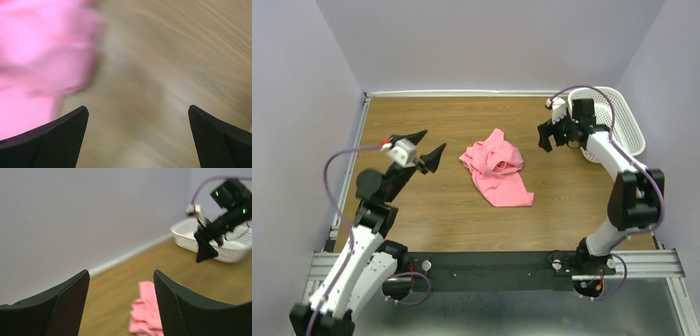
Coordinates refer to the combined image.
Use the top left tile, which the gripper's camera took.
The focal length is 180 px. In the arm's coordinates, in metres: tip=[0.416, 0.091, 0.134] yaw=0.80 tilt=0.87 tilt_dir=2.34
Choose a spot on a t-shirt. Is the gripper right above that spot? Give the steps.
T-shirt: pixel (40, 54)
Spot straight below the gripper: (137, 99)
Gap right in the image ≈ -0.147 m
Gap up in the image ≈ 0.070 m
Image right, in the arm's axes = (cos(yaw), sin(yaw)) = (cos(0.80), sin(0.80)) = (0.697, 0.717)
Image up, in the arm's axes = (-sin(yaw), cos(yaw)) = (-0.717, 0.697)
Move = gap right × image right + gap up × image up = -0.147 × (0.697, 0.717) + 0.070 × (-0.717, 0.697) = (-0.153, -0.057) m
Goal = tip + move = (0.416, 0.091) + (-0.153, -0.057) = (0.263, 0.034) m
Distance to move = √((-0.153)² + (-0.057)²) = 0.163 m
Lined up (within 0.02 m)? 0.163 ≥ 0.02, so no
